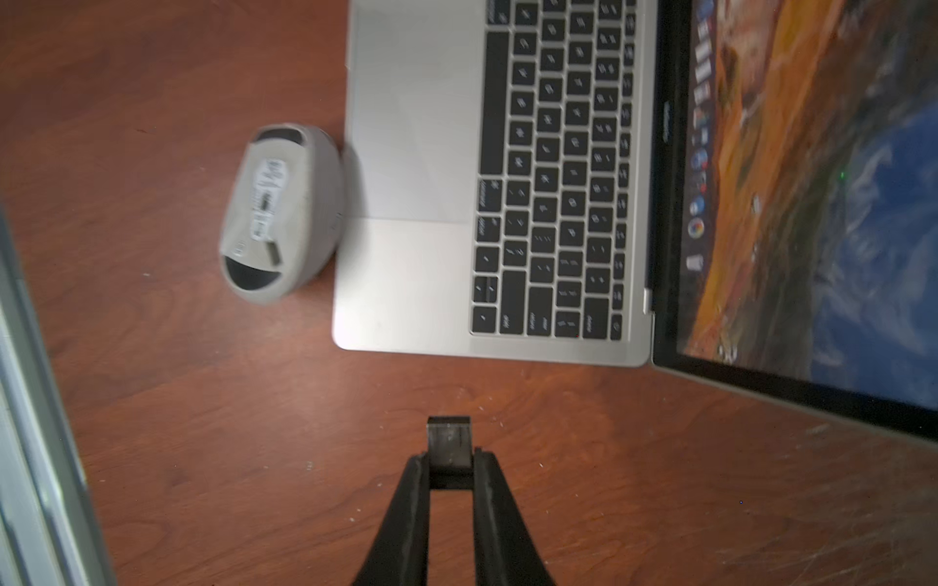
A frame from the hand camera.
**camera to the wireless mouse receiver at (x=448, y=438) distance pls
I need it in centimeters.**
8.6 cm

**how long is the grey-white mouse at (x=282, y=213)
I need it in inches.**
4.0 in

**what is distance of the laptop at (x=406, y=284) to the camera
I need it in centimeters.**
22.5 cm

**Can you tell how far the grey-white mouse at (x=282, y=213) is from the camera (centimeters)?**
18.8 cm

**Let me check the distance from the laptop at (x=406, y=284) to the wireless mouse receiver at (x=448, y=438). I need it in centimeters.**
14.7 cm

